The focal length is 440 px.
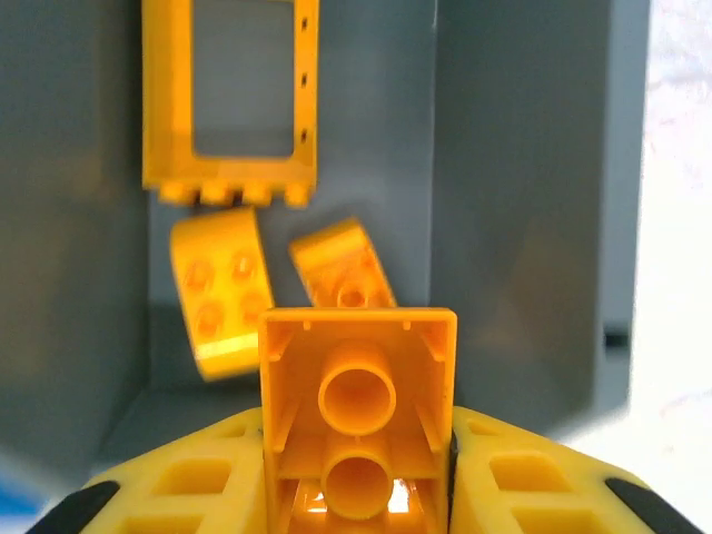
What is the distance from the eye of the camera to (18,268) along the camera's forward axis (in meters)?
0.096

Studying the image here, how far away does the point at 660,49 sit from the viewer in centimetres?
22.7

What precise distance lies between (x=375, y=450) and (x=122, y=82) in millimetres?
157

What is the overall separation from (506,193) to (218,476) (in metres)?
0.120

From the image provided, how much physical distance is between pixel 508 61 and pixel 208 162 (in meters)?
0.126

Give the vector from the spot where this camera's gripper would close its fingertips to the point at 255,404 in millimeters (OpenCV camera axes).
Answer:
(-42, 22, 90)

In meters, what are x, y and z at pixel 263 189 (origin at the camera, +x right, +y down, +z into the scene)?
(-0.034, -0.030, 0.168)

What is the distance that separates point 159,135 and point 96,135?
0.040 meters

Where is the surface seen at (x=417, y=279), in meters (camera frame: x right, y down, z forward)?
(0.032, 0.005, 0.210)

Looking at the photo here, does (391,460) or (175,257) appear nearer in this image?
(391,460)

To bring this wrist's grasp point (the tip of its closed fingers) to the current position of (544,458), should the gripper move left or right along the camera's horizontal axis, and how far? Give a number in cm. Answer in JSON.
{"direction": "right", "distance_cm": 2.8}

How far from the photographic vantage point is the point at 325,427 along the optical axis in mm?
78

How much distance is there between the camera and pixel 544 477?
0.065m

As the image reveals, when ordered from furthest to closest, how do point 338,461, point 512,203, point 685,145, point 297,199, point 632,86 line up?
1. point 685,145
2. point 297,199
3. point 512,203
4. point 632,86
5. point 338,461

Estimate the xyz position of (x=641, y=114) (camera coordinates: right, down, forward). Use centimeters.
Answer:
(6.6, -3.5, 9.9)

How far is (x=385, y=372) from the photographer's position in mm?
69

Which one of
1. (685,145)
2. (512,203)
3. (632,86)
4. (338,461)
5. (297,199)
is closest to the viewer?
(338,461)

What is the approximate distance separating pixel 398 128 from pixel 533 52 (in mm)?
82

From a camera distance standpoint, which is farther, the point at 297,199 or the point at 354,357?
the point at 297,199

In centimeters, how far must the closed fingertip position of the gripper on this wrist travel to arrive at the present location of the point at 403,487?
2.0

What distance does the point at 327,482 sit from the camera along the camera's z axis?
0.070 metres

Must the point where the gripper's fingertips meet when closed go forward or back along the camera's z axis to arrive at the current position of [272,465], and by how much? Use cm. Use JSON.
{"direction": "back", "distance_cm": 2.5}

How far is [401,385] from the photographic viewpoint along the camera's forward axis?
78 mm

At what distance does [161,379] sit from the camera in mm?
193

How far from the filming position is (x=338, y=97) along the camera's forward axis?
20.1 cm

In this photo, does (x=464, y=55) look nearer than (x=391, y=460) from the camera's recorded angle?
No

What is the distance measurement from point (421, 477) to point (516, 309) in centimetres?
8.3
